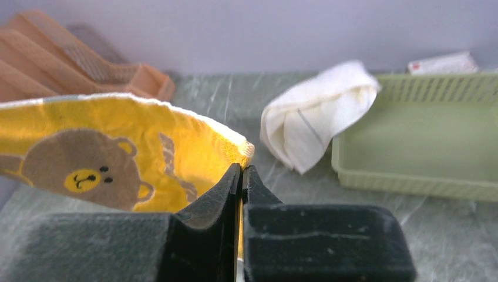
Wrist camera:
Give the depth of the plain cream-white cloth towel at x=324, y=104 relative to the camera. [inches] Reply in plain English.
The camera is 18.9 inches from the plain cream-white cloth towel at x=324, y=104.
How much length does the plain cream-white cloth towel at x=324, y=104 have, in inches? Reply in plain English.
close to 9.3 inches
